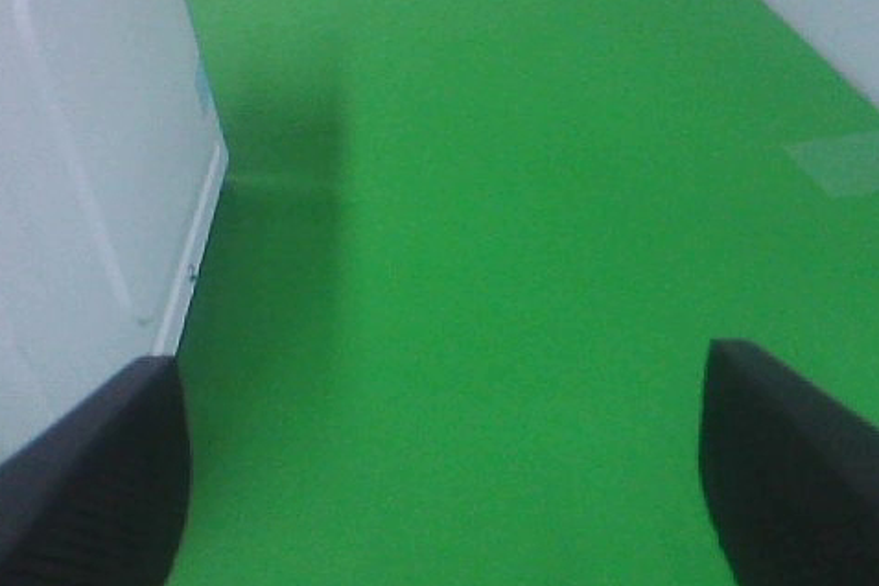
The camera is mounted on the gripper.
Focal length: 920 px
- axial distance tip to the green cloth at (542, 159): 41cm.
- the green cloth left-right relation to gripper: Right.
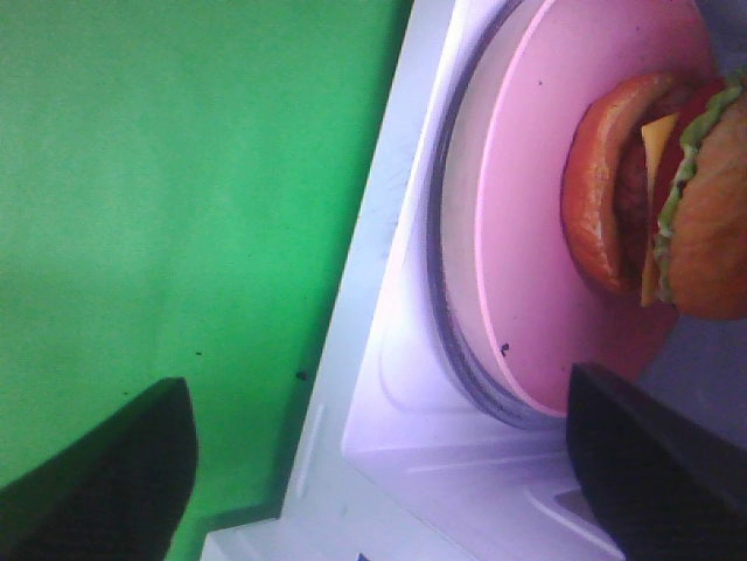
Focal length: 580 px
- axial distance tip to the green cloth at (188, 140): 13cm.
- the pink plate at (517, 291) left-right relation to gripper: Right.
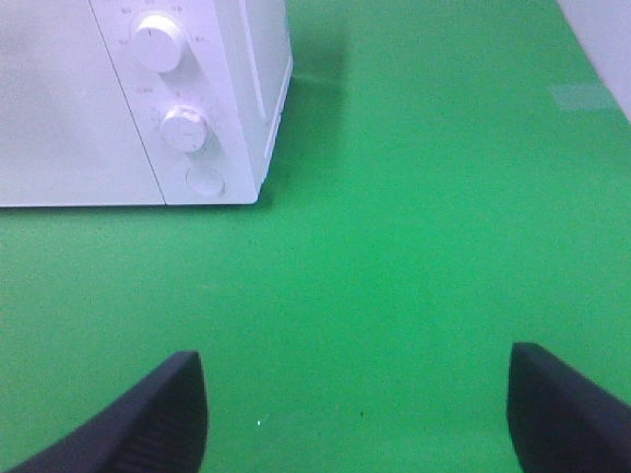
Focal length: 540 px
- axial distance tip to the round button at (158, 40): 33cm.
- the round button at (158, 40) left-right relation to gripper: Left.
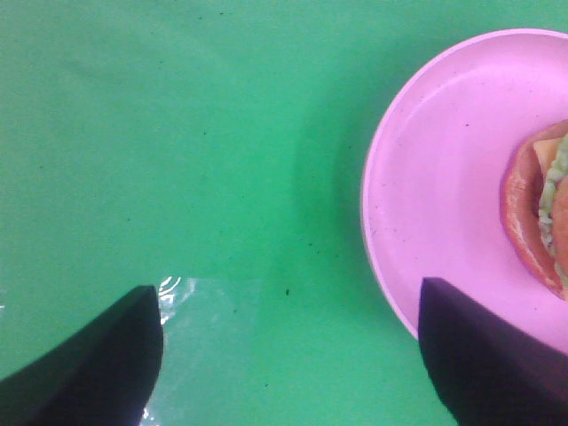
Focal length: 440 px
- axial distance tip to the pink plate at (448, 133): 18cm.
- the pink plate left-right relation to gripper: Right.
